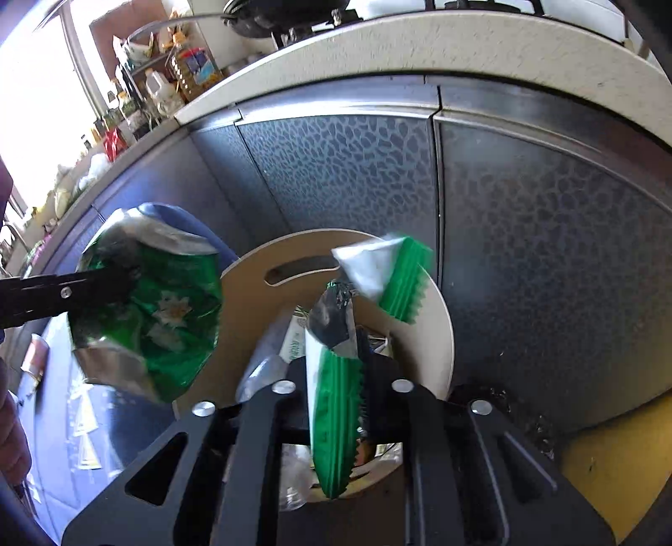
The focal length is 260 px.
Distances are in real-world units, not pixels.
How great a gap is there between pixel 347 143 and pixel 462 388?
46.1 cm

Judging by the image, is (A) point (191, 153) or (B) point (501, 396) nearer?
(B) point (501, 396)

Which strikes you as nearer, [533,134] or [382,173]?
[533,134]

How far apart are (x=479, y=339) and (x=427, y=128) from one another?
26.9 cm

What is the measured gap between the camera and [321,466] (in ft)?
0.189

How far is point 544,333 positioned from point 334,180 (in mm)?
298

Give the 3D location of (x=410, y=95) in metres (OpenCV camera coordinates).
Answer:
(0.053, -0.134, 0.153)

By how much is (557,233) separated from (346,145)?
0.686ft

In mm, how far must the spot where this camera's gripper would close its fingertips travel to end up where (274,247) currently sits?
144

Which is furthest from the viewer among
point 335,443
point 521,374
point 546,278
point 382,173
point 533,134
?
point 521,374

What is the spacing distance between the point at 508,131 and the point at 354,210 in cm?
21.5

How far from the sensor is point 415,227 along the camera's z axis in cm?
26.0

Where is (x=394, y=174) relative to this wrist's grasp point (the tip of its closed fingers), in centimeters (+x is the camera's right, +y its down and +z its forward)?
(5.1, -13.1, 9.6)

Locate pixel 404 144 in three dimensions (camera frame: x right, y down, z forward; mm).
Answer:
(55, -109, 192)

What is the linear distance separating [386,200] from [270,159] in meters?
0.213

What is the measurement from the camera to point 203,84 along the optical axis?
26.67 inches

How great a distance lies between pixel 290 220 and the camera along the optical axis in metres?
0.500

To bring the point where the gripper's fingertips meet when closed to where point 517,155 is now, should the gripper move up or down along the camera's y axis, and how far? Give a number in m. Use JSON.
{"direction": "up", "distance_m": 0.116}

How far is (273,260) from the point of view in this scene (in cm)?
24.9

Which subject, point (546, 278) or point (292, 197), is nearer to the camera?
point (546, 278)

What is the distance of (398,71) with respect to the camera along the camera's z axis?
0.459 feet

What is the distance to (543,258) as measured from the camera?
0.161 m

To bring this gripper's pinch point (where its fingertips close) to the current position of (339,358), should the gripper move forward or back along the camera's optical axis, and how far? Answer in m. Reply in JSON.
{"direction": "back", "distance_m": 0.064}

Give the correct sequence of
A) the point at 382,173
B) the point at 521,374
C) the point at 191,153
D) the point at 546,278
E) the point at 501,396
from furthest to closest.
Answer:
the point at 191,153 > the point at 501,396 > the point at 521,374 > the point at 382,173 > the point at 546,278

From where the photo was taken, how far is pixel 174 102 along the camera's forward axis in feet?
2.220

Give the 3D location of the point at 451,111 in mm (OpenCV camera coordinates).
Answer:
(78, -114, 141)

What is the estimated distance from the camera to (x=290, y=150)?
1.017ft
